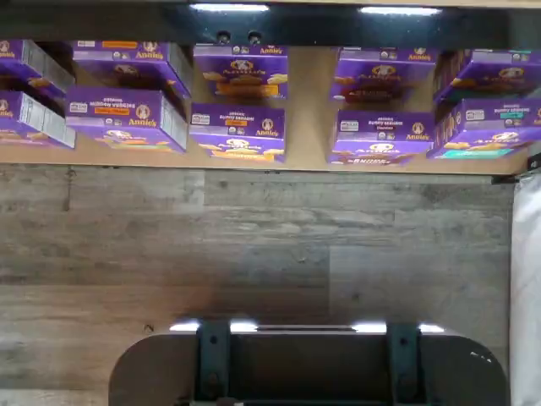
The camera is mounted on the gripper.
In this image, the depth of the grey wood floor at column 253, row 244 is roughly one hundred centimetres.
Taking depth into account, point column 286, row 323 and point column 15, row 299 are fifty-four centimetres apart.
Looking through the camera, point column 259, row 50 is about seventy-five centimetres away.
